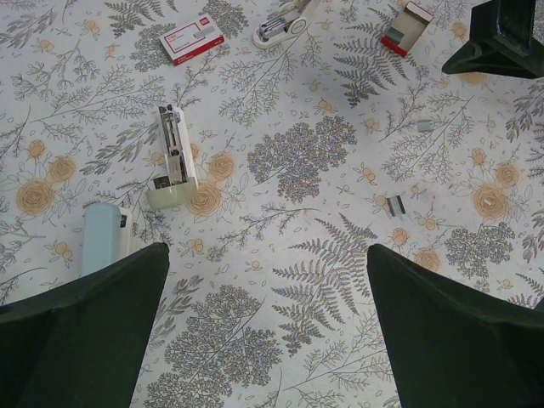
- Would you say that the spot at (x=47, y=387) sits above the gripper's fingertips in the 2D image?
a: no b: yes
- a
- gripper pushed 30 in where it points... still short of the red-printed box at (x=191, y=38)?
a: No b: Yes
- a
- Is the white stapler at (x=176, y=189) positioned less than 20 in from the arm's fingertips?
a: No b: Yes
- b
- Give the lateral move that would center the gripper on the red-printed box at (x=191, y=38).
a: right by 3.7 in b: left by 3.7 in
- b
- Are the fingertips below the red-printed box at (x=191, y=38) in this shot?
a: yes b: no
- a
